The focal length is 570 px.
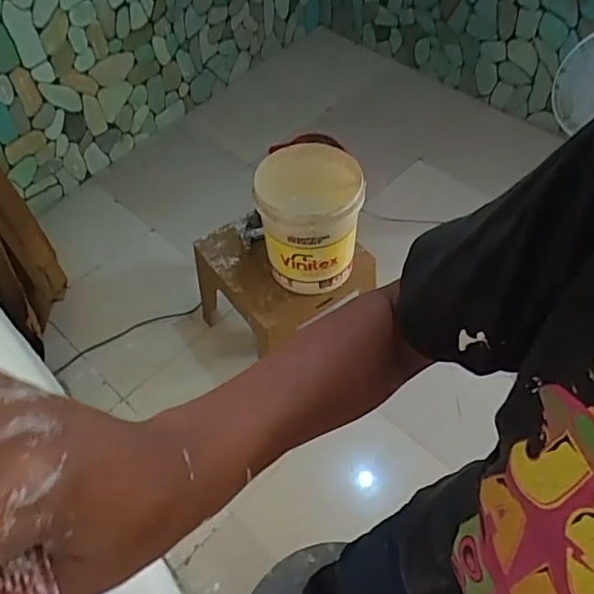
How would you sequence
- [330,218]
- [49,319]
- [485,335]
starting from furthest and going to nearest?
[49,319]
[330,218]
[485,335]

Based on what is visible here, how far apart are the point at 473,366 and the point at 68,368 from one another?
195.7 cm

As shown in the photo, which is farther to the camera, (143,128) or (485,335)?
(143,128)

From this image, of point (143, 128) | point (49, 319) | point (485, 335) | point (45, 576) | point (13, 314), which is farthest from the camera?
point (143, 128)

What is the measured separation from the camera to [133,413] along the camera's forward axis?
2065mm

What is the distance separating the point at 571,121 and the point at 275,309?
1375mm

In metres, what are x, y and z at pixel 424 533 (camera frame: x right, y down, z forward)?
(0.126, 0.233, 0.561)

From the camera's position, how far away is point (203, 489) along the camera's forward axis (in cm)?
26.8

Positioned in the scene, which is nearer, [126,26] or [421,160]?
[126,26]

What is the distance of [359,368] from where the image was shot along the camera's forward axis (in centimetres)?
39.3

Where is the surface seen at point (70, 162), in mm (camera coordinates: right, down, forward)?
(-971, -575, 2443)

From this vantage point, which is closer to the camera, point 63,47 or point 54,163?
point 63,47

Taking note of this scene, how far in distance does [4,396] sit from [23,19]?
1.961 m

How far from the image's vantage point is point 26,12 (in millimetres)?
1765

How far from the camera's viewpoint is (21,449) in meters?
0.203

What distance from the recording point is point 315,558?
144.4 centimetres

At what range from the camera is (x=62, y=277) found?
2366 mm

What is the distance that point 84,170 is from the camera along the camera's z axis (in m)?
2.500

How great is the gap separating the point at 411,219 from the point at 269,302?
116.7 cm

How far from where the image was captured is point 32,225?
211.9cm

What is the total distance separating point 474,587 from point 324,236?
1.242 m

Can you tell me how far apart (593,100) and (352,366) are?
7.186 feet

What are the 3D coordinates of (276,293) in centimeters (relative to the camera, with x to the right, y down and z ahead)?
(-6.5, -1.0, 179.9)
